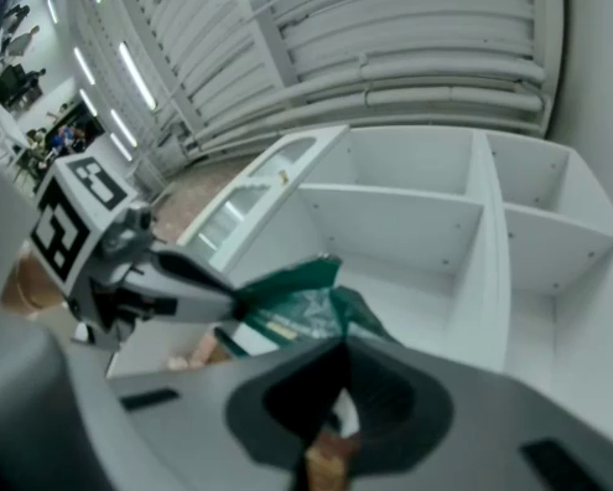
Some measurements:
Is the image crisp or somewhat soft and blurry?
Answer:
Somewhat soft and blurry
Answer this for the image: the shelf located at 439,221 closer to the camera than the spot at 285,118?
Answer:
Yes
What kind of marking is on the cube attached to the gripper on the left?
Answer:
It has black-and-white square marker patterns on its faces.
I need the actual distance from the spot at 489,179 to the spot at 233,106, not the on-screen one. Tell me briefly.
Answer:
Straight line: 265.5 cm.
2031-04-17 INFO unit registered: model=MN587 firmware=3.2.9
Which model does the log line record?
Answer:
The log line records the model as MN587.
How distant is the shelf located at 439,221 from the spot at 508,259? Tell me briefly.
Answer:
Roughly 14.6 cm in a straight line.
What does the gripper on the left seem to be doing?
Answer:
Handling a green package
